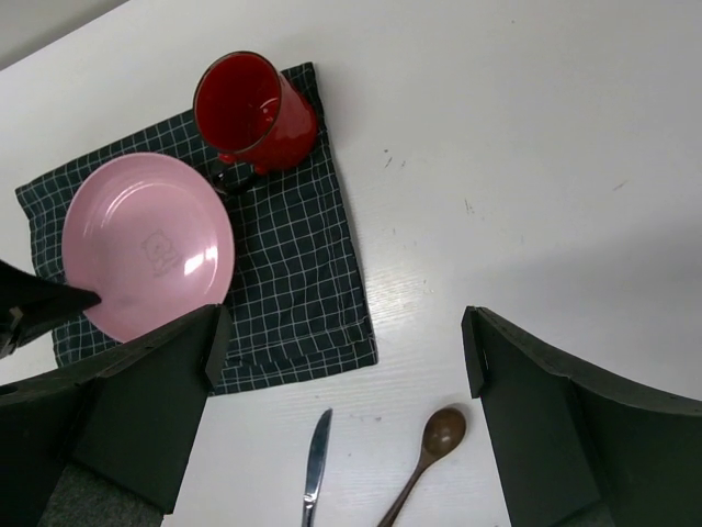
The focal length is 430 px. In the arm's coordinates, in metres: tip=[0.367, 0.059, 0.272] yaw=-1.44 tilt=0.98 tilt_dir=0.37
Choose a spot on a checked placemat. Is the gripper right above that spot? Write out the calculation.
Checked placemat: pixel (296, 299)
Where the gripper would land: (448, 299)
Offset right in the picture ≈ -0.148 m
Offset up in the picture ≈ -0.001 m
Picture right, in the arm's axes = (cos(yaw), sin(yaw)) = (cos(-1.44), sin(-1.44)) = (0.130, -0.991)
Picture up, in the arm's axes = (-sin(yaw), cos(yaw)) = (0.991, 0.130)
Move = offset right × picture right + offset up × picture up = -0.148 × (0.130, -0.991) + (-0.001) × (0.991, 0.130) = (-0.020, 0.147) m
Target = tip + move = (0.367, 0.059) + (-0.020, 0.147) = (0.347, 0.206) m
Length of the move = √((-0.020)² + 0.147²) = 0.148 m
Lined up (within 0.02 m)? 0.148 ≥ 0.02, so no
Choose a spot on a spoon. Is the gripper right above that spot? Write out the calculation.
Spoon: pixel (444, 428)
Where the gripper would land: (448, 299)
Offset right in the picture ≈ -0.001 m
Offset up in the picture ≈ -0.110 m
Picture right, in the arm's axes = (cos(yaw), sin(yaw)) = (cos(-1.44), sin(-1.44)) = (0.130, -0.991)
Picture up, in the arm's axes = (-sin(yaw), cos(yaw)) = (0.991, 0.130)
Move = offset right × picture right + offset up × picture up = -0.001 × (0.130, -0.991) + (-0.110) × (0.991, 0.130) = (-0.109, -0.013) m
Target = tip + move = (0.367, 0.059) + (-0.109, -0.013) = (0.258, 0.046) m
Length of the move = √((-0.109)² + (-0.013)²) = 0.110 m
Lined up (within 0.02 m)? 0.110 ≥ 0.02, so no
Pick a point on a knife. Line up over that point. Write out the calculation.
Knife: pixel (320, 438)
Where the gripper would land: (448, 299)
Offset right in the picture ≈ -0.125 m
Offset up in the picture ≈ -0.138 m
Picture right, in the arm's axes = (cos(yaw), sin(yaw)) = (cos(-1.44), sin(-1.44)) = (0.130, -0.991)
Picture up, in the arm's axes = (-sin(yaw), cos(yaw)) = (0.991, 0.130)
Move = offset right × picture right + offset up × picture up = -0.125 × (0.130, -0.991) + (-0.138) × (0.991, 0.130) = (-0.153, 0.106) m
Target = tip + move = (0.367, 0.059) + (-0.153, 0.106) = (0.214, 0.165) m
Length of the move = √((-0.153)² + 0.106²) = 0.186 m
Lined up to begin with (within 0.02 m)? 0.186 ≥ 0.02, so no
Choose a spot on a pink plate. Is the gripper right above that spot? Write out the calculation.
Pink plate: pixel (149, 238)
Where the gripper would land: (448, 299)
Offset right in the picture ≈ -0.311 m
Offset up in the picture ≈ 0.062 m
Picture right, in the arm's axes = (cos(yaw), sin(yaw)) = (cos(-1.44), sin(-1.44)) = (0.130, -0.991)
Picture up, in the arm's axes = (-sin(yaw), cos(yaw)) = (0.991, 0.130)
Move = offset right × picture right + offset up × picture up = -0.311 × (0.130, -0.991) + 0.062 × (0.991, 0.130) = (0.021, 0.316) m
Target = tip + move = (0.367, 0.059) + (0.021, 0.316) = (0.388, 0.375) m
Length of the move = √(0.021² + 0.316²) = 0.317 m
Lined up (within 0.02 m)? 0.317 ≥ 0.02, so no
